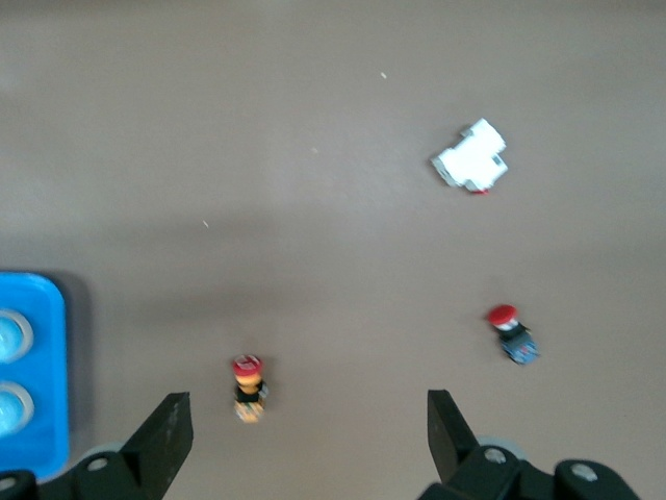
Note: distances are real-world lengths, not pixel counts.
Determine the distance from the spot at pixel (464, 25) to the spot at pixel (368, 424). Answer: 21.5in or so.
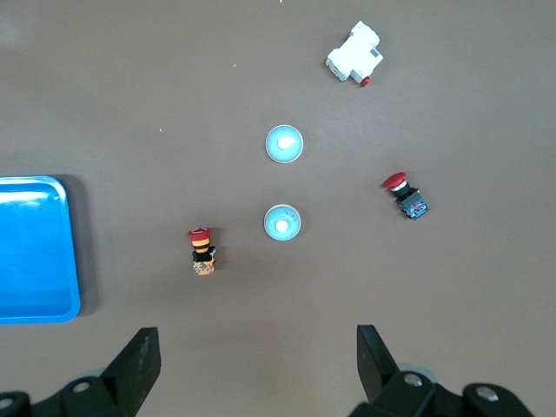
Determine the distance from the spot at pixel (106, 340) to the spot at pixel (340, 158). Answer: 21.7in or so.
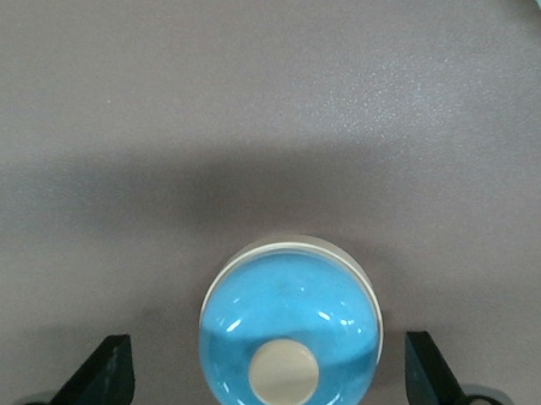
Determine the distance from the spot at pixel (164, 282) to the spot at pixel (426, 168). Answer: 4.1in or so.
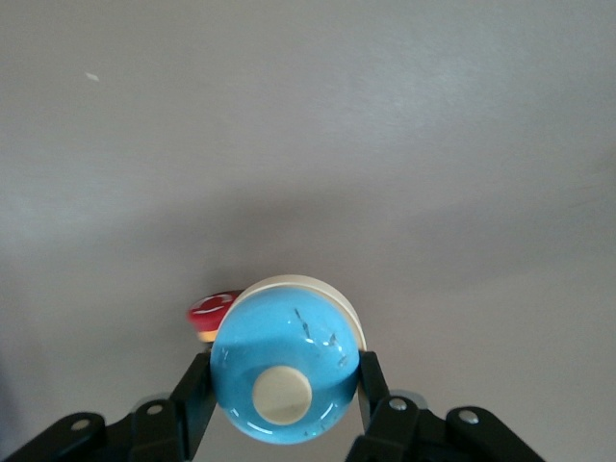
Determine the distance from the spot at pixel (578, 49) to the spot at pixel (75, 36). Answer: 13.5in or so.
